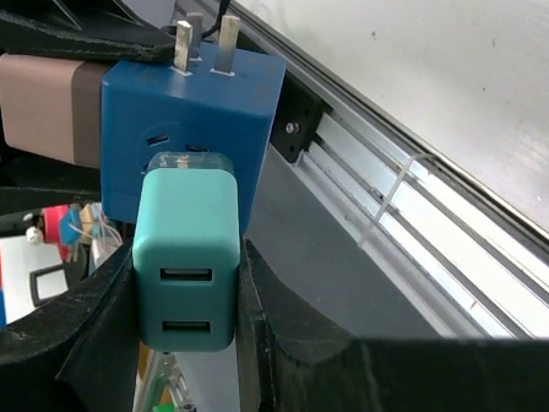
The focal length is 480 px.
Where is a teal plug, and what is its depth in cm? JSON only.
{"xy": [188, 239], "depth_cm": 11.2}
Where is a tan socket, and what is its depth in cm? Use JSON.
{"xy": [48, 96], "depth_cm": 17.8}
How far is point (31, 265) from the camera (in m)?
2.512
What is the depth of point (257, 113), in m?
0.155
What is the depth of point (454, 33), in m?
0.322
